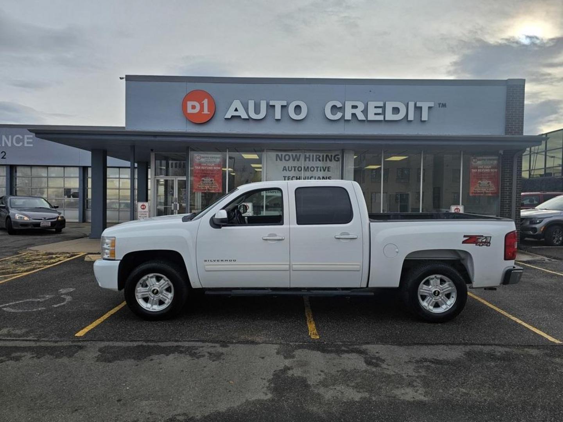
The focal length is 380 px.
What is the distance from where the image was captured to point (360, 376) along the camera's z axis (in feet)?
12.1

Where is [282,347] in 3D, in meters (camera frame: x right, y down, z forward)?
(0.01, 1.57, 4.37)

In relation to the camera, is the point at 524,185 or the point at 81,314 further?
the point at 524,185

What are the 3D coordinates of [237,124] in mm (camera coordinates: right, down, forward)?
(-1486, -2912, 12820)

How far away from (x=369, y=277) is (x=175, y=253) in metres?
2.66

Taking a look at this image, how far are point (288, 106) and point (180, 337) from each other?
970 centimetres

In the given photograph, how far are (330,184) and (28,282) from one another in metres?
6.17

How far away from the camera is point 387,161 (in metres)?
12.9

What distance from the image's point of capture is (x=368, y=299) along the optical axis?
630 cm

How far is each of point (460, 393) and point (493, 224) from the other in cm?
259

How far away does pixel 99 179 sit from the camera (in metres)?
14.0

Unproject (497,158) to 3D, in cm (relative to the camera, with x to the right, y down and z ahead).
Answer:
(733, -178, 1286)

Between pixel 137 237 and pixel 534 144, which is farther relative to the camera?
pixel 534 144

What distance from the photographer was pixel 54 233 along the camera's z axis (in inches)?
635

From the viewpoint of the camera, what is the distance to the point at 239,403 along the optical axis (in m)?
3.23

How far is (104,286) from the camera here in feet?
16.9

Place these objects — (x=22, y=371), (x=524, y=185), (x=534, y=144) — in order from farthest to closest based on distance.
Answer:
(x=524, y=185) → (x=534, y=144) → (x=22, y=371)

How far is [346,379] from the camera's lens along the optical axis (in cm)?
363

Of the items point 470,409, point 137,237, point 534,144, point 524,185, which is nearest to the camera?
point 470,409

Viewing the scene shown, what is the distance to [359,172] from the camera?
12.9 m

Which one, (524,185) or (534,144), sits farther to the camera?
(524,185)

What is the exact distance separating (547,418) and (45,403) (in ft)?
13.5

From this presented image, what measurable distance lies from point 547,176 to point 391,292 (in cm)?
2801
